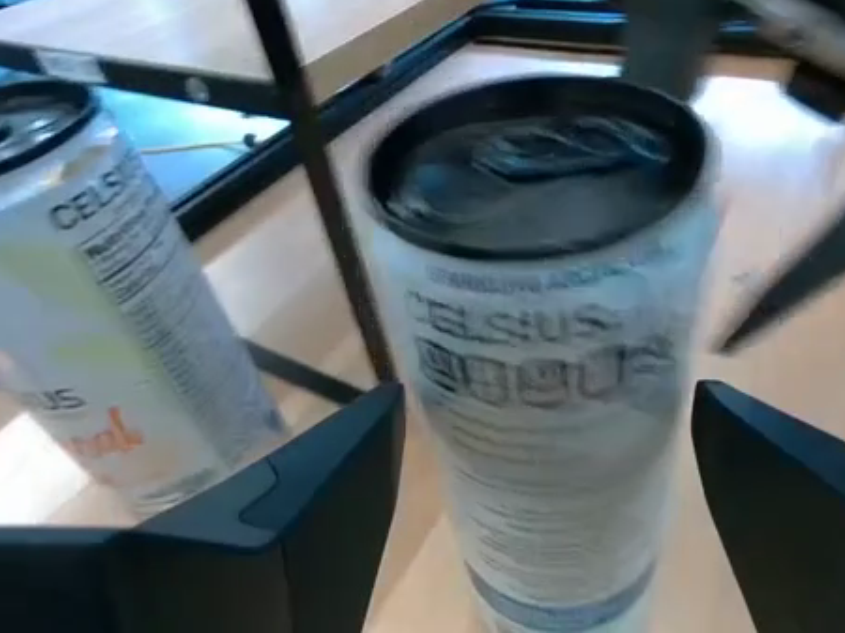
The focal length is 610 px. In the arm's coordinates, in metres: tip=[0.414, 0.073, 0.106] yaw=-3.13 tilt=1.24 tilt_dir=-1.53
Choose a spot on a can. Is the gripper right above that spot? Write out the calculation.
Can: pixel (539, 314)
Going straight down, the gripper lands at: (540, 407)
Error right in the picture ≈ 0.000 m
Error up in the picture ≈ -0.011 m (measured parallel to the ground, though from here the point appears above the landing spot)
Picture right, in the arm's axes = (cos(yaw), sin(yaw)) = (cos(-3.13), sin(-3.13)) = (-1.000, -0.012)
Picture up, in the arm's axes = (-sin(yaw), cos(yaw)) = (0.012, -1.000)
Move = error right × picture right + error up × picture up = 0.000 × (-1.000, -0.012) + (-0.011) × (0.012, -1.000) = (0.000, 0.011) m
Goal = tip + move = (0.414, 0.073) + (0.000, 0.011) = (0.414, 0.084) m
Length of the move = √(0.000² + 0.011²) = 0.011 m
Lined up (within 0.02 m)? 0.011 < 0.02, so yes
